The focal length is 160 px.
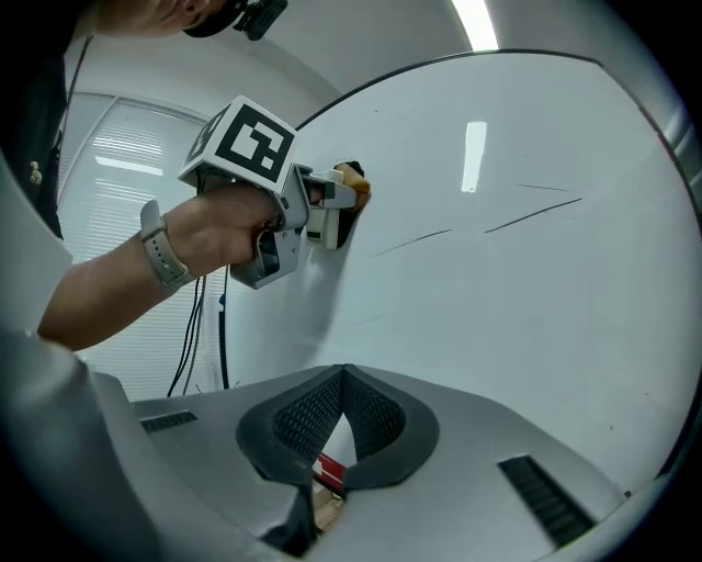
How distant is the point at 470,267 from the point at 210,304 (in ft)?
3.89

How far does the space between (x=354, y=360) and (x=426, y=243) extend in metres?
0.17

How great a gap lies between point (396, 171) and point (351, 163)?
68mm

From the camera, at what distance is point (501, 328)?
125mm

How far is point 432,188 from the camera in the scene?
0.572 feet

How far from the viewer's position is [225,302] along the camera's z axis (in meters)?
0.55

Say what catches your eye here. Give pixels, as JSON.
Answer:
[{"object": "wristband", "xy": [163, 258]}]

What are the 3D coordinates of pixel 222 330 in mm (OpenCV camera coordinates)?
(-500, 192, 538)

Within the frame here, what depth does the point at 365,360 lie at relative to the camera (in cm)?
20.4

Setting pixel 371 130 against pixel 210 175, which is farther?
pixel 371 130

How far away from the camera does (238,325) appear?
45.2 centimetres

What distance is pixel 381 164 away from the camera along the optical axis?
0.22 m

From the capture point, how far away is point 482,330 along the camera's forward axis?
0.14 meters

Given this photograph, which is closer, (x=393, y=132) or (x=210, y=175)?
(x=210, y=175)

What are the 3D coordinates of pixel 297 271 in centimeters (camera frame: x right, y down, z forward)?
(-9.7, -1.9, 29.8)

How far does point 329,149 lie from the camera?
289mm

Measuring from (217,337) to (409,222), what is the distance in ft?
3.74

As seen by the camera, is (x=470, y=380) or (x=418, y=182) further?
(x=418, y=182)
